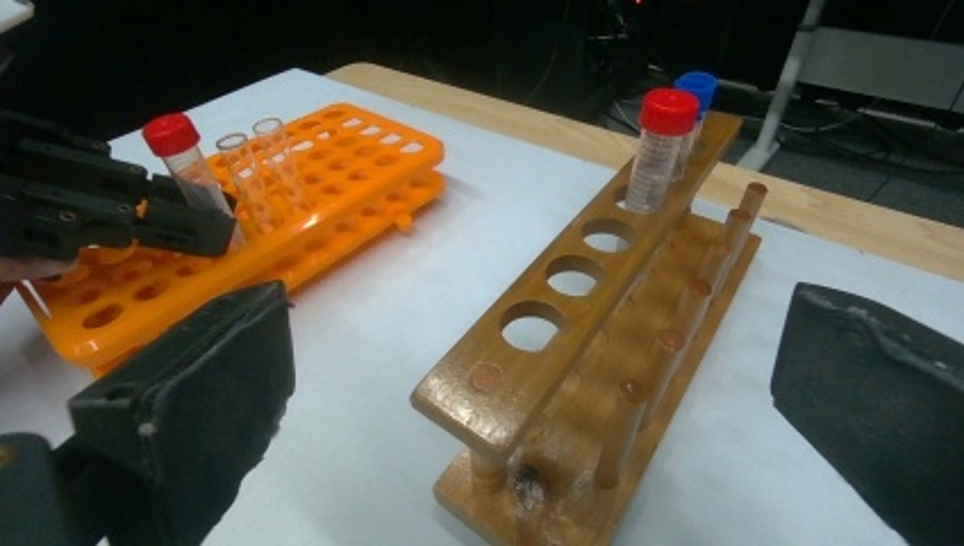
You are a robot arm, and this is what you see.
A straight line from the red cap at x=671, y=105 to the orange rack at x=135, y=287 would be 0.262 m long.
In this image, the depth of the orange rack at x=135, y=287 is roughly 0.246 m.
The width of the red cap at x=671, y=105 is 0.020 m.
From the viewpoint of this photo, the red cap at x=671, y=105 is 0.185 m away.
